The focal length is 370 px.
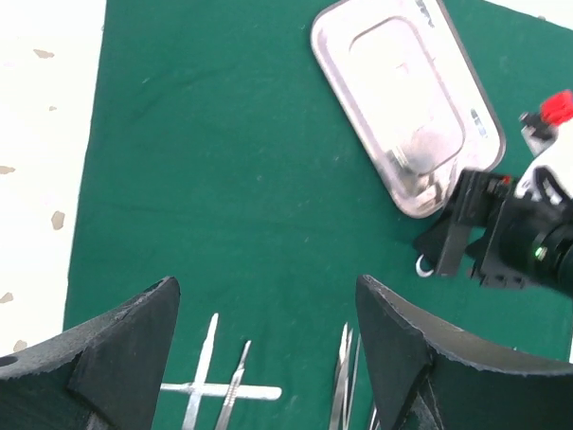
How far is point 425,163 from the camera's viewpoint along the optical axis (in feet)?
1.385

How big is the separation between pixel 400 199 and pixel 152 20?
30.9cm

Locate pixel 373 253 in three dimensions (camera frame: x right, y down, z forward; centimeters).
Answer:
(9.6, 4.2, 40.7)

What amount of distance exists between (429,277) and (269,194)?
0.698 feet

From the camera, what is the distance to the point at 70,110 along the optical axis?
0.329m

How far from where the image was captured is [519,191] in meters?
0.310

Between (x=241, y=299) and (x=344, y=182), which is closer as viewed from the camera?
(x=241, y=299)

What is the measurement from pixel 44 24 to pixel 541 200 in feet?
1.487

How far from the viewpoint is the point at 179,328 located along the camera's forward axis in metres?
0.356

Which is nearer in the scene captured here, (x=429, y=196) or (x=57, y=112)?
(x=57, y=112)

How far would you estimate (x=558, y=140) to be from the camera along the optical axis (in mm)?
303

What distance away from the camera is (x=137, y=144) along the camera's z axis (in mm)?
344

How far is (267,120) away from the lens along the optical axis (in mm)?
374

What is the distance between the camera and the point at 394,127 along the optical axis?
1.349 ft

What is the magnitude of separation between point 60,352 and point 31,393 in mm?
18

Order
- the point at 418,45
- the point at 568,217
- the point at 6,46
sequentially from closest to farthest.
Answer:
the point at 568,217, the point at 6,46, the point at 418,45

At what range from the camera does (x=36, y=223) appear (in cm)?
32.4

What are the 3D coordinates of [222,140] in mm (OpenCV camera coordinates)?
(-63, -73, 363)

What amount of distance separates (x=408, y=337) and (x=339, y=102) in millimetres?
341

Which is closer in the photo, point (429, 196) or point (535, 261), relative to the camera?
point (535, 261)

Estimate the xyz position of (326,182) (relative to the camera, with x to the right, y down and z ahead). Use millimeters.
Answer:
(42, -34, 392)

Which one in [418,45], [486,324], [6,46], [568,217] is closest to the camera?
[568,217]

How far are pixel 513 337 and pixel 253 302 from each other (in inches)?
13.49
